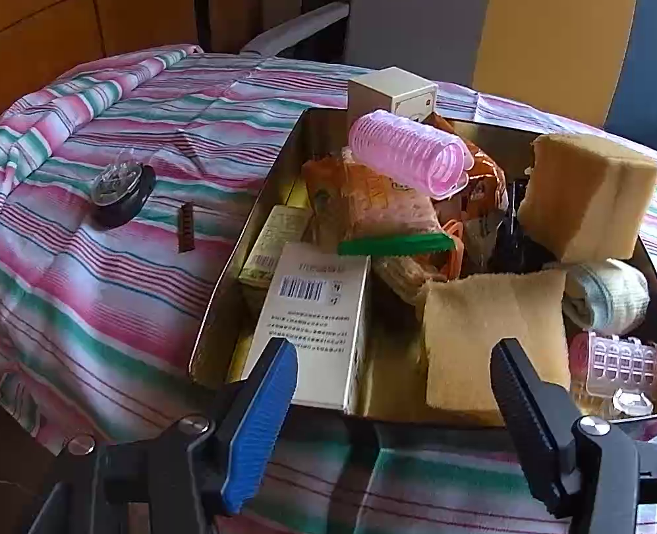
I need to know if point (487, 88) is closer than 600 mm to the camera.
nope

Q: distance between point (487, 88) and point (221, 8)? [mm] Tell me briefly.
approx 911 mm

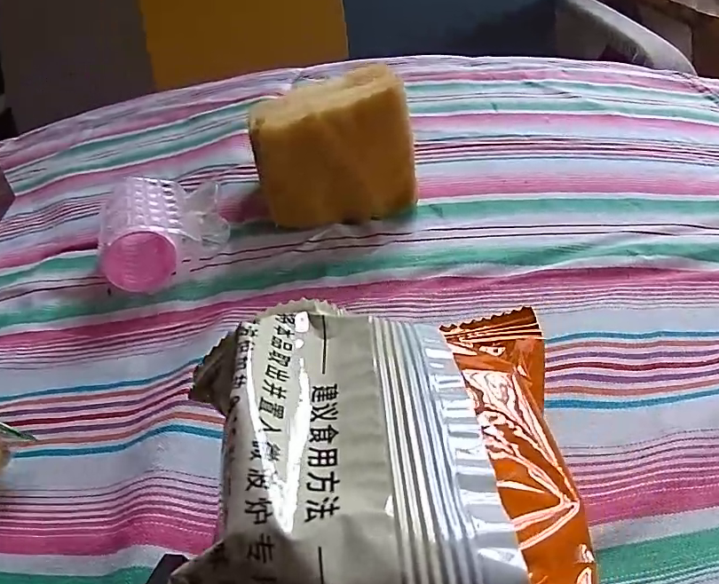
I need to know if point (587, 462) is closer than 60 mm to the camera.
nope

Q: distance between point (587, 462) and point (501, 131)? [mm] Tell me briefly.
approx 233 mm

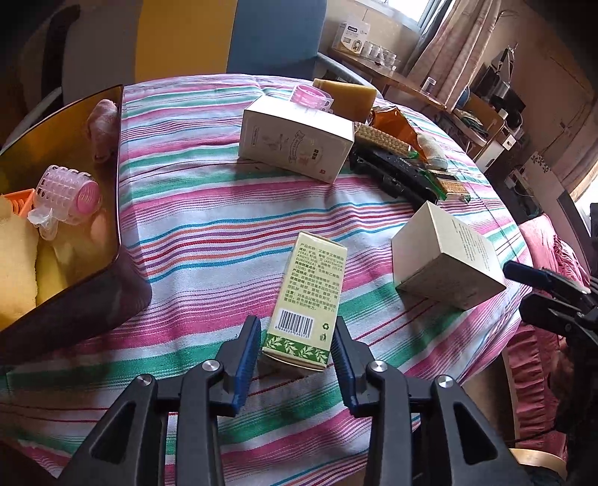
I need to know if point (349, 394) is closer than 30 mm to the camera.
nope

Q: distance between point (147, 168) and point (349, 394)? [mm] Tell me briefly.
approx 220 mm

